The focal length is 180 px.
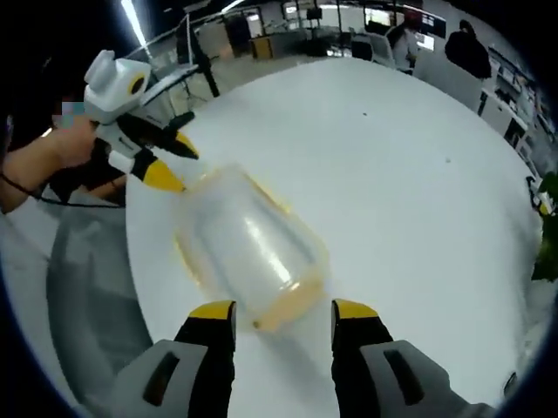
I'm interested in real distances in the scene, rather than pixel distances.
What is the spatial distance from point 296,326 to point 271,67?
4107 mm

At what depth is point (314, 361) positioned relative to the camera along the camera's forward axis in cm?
15.2

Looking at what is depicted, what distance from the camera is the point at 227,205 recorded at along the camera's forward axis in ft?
0.916

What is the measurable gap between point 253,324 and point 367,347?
16.5 cm

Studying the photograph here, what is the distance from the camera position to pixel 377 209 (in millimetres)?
231

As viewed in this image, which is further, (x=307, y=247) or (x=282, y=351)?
(x=307, y=247)

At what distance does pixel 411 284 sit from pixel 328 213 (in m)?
0.146

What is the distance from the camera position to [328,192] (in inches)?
10.15

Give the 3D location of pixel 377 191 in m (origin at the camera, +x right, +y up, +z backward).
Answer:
(0.141, 0.034, -0.245)

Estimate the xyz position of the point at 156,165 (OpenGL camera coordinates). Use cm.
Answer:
(-13.5, 5.2, -16.1)

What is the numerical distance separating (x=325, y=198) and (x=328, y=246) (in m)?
0.072

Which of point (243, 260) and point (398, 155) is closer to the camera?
point (243, 260)

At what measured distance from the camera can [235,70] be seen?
3177mm

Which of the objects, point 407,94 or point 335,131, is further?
point 407,94

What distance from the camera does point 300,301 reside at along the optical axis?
19.1 centimetres

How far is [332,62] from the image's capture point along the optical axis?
0.649 meters

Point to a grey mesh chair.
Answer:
[87, 296]

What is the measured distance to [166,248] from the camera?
259mm
